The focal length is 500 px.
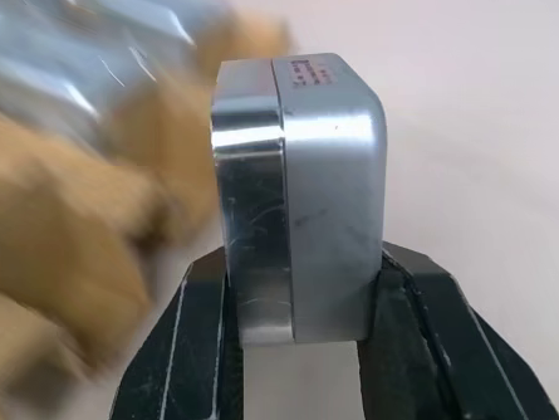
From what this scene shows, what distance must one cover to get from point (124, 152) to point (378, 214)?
90 millimetres

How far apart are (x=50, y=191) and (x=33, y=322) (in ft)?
0.112

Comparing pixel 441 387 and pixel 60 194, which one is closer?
pixel 441 387

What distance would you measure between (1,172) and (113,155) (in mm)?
29

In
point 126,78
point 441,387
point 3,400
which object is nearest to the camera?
point 441,387

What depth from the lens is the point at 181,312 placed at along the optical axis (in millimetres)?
69

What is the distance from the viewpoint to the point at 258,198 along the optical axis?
73mm

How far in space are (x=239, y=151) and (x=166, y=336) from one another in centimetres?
2.8

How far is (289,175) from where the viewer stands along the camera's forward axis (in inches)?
2.84

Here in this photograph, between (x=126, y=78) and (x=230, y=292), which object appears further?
(x=126, y=78)

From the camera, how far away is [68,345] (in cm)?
11.3

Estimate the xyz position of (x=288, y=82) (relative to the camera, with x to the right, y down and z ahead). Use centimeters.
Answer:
(0.1, -2.1, 8.3)

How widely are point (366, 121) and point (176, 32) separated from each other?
0.105 meters

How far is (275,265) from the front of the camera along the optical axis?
7.6cm

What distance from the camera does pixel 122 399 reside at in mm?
60

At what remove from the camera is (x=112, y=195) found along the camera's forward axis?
0.125 m

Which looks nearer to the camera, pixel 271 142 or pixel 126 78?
pixel 271 142

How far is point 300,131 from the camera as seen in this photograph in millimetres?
71

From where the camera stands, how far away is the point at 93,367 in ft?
0.401

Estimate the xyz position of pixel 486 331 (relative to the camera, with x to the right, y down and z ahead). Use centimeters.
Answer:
(2.7, 1.6, 6.5)

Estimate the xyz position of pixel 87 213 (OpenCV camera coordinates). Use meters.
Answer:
(-0.048, 0.001, 0.121)

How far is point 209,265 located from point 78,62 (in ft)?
0.315

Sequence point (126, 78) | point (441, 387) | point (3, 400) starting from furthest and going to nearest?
1. point (126, 78)
2. point (3, 400)
3. point (441, 387)
